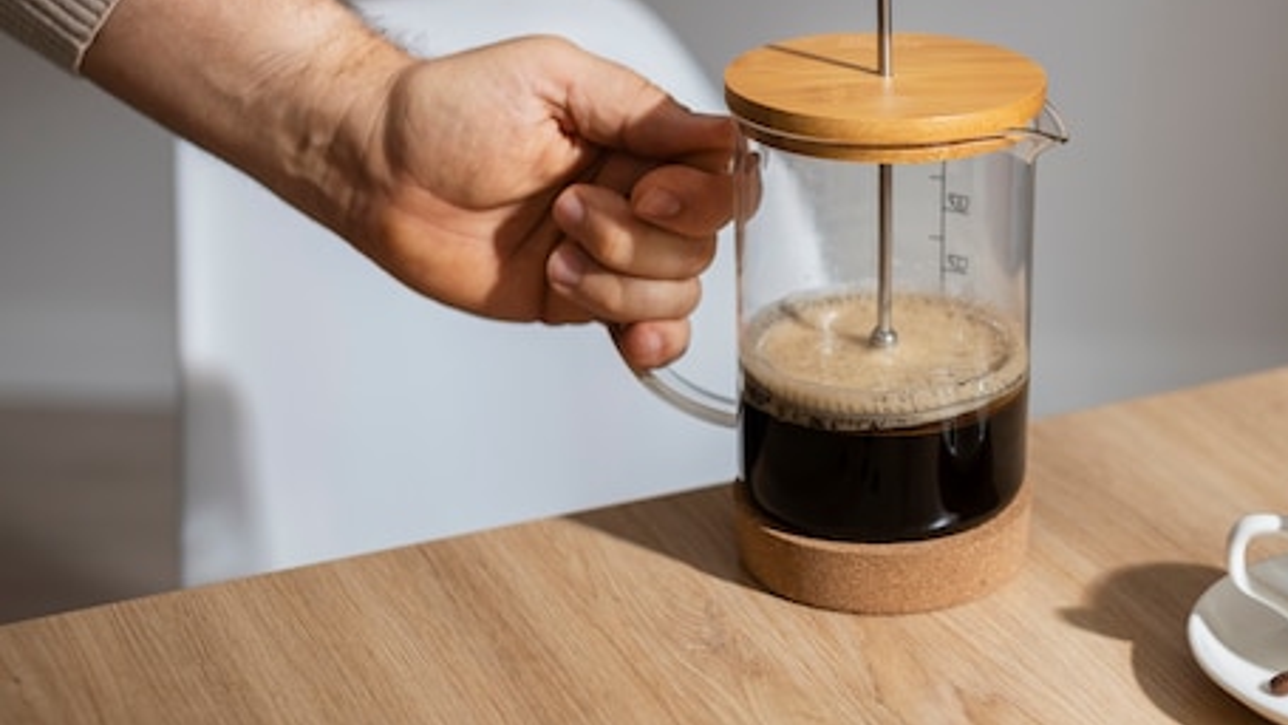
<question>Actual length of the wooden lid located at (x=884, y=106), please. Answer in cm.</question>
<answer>It comes to about 10.3 centimetres.</answer>
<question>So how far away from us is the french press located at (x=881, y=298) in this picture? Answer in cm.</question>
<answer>Close to 120.5 centimetres.</answer>
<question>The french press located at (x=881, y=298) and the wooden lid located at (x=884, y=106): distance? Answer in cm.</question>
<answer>Roughly 8.7 centimetres.</answer>
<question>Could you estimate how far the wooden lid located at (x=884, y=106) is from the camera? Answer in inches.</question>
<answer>Roughly 45.1 inches from the viewpoint.</answer>
